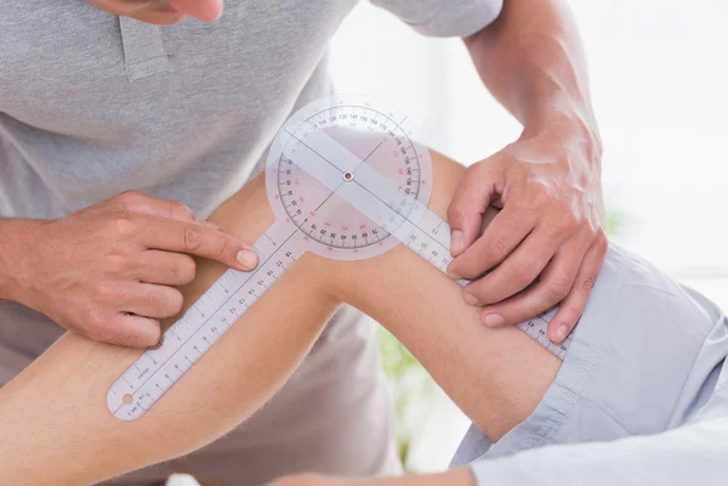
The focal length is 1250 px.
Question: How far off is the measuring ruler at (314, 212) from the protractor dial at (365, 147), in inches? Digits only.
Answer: 2.0

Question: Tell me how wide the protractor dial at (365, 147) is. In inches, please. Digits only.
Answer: 3.8

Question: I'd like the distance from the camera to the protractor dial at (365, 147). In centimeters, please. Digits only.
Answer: 74.9

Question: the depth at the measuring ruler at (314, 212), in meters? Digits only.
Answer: 0.742

